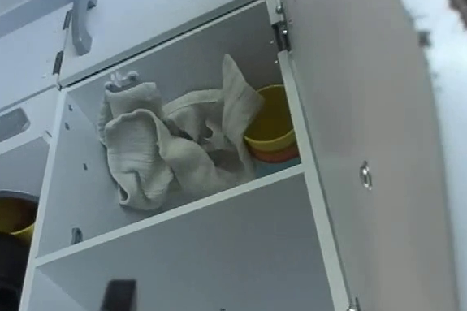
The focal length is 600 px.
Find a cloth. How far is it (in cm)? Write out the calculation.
Location: (173, 144)
Edge pixels: (107, 153), (254, 117)
Size in the image = √((254 - 107)² + (153 - 117)²) = 151 px
Real size ≈ 17.0 cm
Distance = focal length × real size / size in the image = 600 × 17.0 / 151 = 67.5 cm
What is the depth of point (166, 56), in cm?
62.6
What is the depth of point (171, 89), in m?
0.654
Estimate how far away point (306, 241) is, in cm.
47.8
